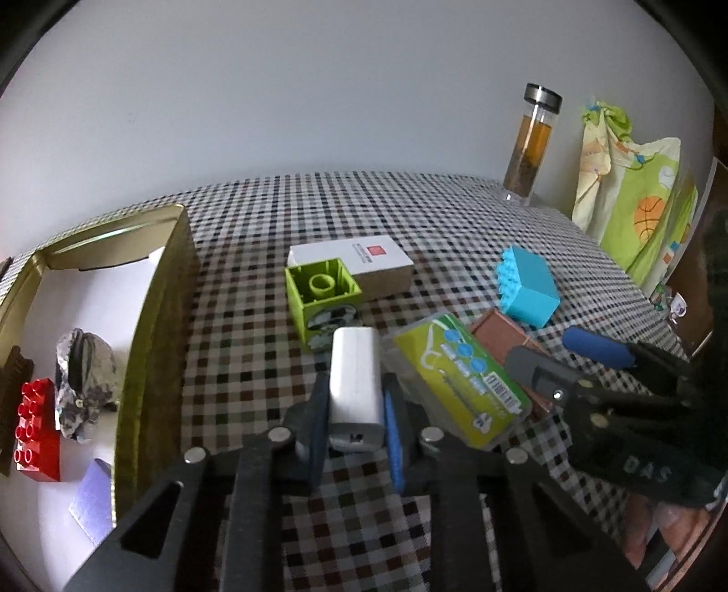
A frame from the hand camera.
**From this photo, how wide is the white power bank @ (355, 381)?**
2.0 centimetres

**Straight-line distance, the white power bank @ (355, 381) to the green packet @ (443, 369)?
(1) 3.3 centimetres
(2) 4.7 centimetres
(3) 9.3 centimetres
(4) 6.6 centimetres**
(2) 4.7 centimetres

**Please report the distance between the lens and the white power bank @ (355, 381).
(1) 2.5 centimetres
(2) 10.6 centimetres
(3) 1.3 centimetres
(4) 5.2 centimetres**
(2) 10.6 centimetres

